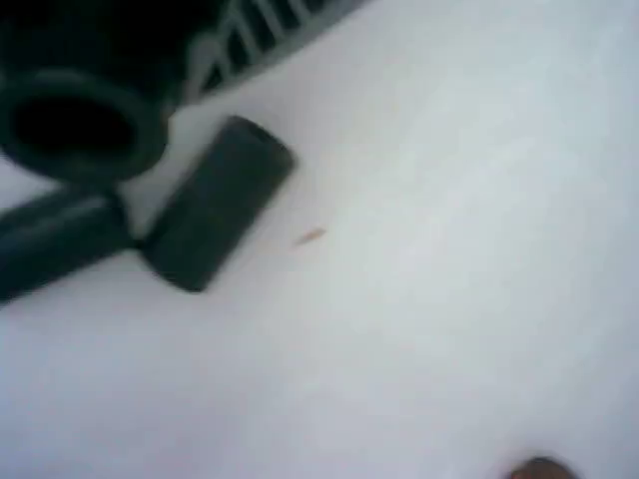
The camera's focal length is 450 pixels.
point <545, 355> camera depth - 0.214 m.
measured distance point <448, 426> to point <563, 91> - 0.195 m.
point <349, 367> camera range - 0.212 m.
